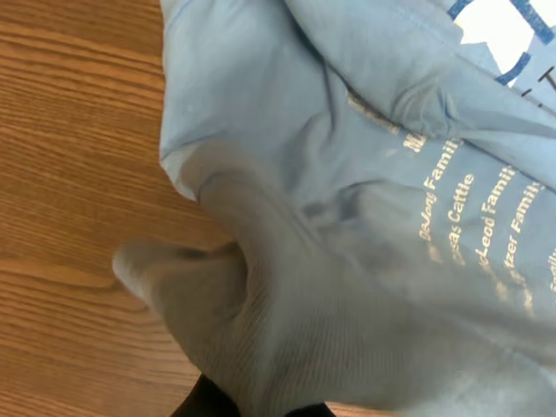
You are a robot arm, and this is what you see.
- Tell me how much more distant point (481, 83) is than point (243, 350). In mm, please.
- 149 millimeters
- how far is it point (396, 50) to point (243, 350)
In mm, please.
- 204 millimeters
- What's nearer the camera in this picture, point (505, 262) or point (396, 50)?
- point (396, 50)
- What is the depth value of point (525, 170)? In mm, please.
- 250 millimeters
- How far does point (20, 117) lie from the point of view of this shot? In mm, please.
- 250 millimeters
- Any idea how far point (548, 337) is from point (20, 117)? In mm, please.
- 395 millimeters
